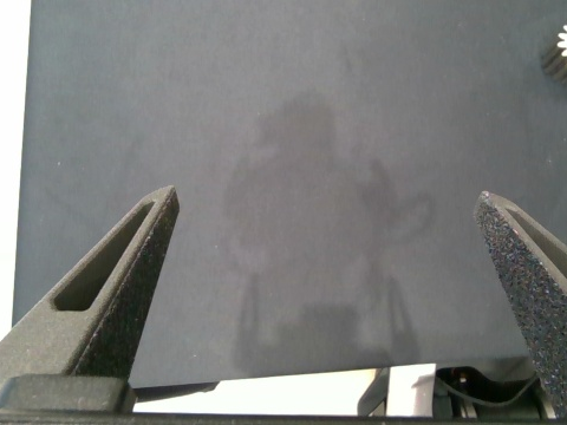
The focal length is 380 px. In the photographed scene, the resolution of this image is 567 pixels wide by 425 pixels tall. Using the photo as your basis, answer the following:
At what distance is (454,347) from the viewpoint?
11.09 inches

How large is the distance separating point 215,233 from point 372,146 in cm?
14.8

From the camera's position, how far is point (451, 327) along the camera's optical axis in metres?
0.28

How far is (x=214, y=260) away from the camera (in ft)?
1.02

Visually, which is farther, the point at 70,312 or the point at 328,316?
the point at 328,316

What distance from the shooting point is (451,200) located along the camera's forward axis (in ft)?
0.99

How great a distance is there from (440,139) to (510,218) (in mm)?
226

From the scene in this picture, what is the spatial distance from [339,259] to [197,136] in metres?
0.16

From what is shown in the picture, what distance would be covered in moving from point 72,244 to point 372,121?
10.72 inches

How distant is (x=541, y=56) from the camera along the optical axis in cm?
31.6

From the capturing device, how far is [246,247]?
311 mm

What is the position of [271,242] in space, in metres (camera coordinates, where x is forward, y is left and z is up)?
(0.310, 0.010, -0.024)

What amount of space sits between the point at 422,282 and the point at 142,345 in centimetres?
22.4

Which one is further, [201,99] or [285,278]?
[201,99]

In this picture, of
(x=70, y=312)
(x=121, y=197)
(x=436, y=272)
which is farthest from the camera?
(x=121, y=197)

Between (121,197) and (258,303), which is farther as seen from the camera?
(121,197)

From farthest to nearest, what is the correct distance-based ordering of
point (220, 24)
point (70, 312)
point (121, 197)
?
point (220, 24), point (121, 197), point (70, 312)

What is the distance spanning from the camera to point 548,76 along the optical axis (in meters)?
0.31

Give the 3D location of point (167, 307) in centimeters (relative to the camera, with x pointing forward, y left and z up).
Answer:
(30.8, 9.3, -7.6)

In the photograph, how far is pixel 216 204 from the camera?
1.050 feet

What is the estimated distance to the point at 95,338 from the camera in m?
0.07

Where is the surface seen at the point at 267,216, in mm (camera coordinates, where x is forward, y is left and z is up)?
(314, 13, -3)
